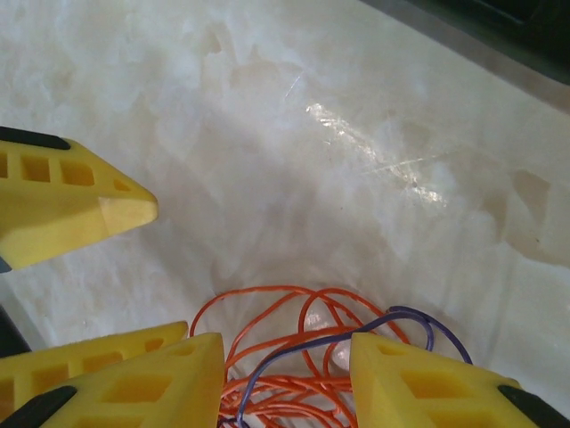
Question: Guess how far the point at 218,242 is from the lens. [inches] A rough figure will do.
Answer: 6 in

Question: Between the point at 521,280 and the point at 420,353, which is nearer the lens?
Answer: The point at 420,353

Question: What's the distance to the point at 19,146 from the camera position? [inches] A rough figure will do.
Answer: 4 in

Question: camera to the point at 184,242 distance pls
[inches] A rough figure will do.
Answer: 6 in

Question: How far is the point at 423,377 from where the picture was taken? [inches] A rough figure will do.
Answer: 3 in

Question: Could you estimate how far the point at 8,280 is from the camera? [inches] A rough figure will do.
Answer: 10 in

